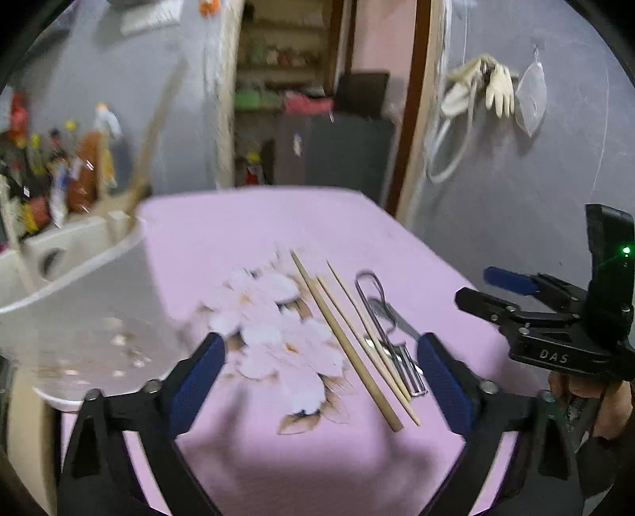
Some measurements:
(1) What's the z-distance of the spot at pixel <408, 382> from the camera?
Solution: around 179 mm
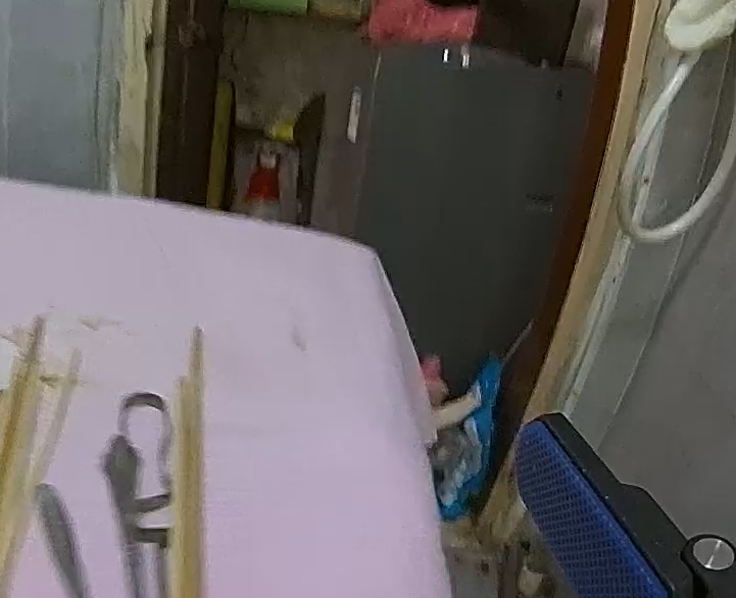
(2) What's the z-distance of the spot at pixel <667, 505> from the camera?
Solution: around 841 mm
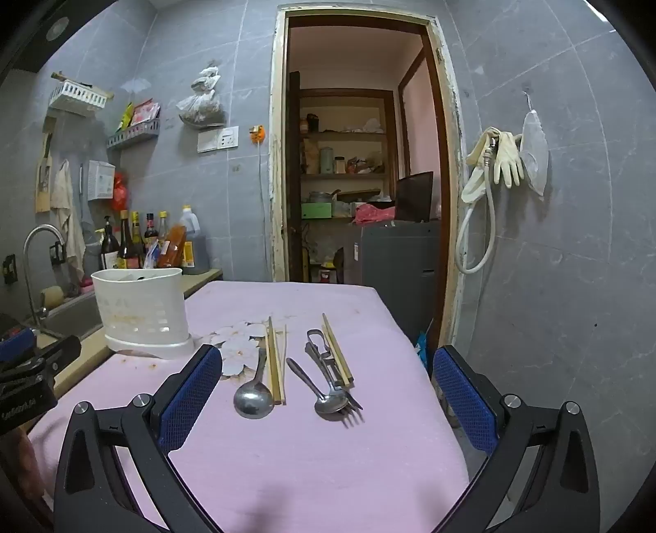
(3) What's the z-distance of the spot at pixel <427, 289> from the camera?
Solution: around 1358 mm
